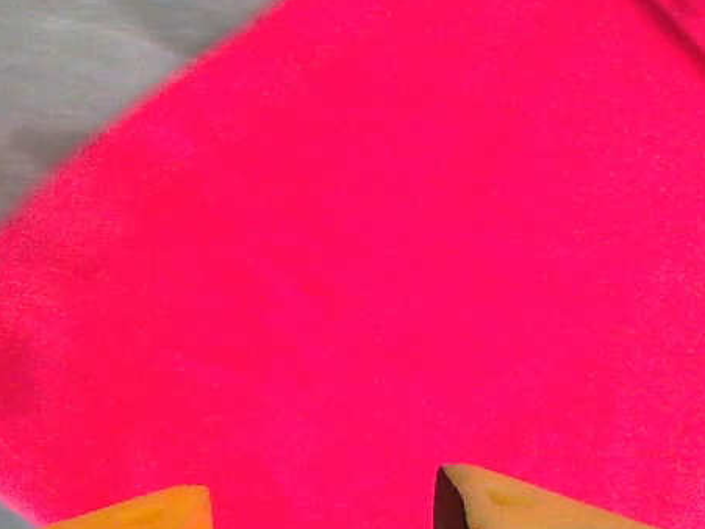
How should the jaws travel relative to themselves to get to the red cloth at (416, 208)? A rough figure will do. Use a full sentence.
From the current fingertip position, the red cloth at (416, 208) is reached by moving 3cm right, 0cm up and 12cm forward.

